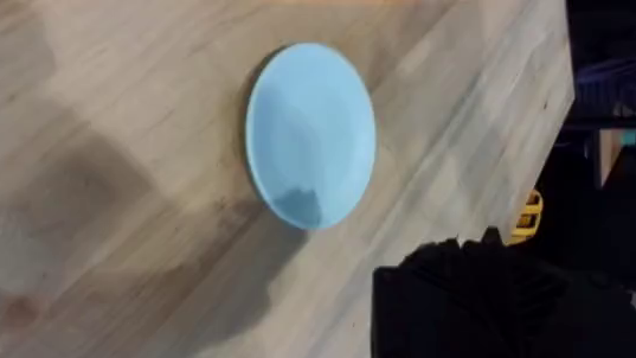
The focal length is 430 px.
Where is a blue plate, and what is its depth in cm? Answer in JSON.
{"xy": [310, 117], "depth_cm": 27.2}
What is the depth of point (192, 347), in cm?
23.0
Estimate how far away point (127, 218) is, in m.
0.20
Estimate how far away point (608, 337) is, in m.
0.13
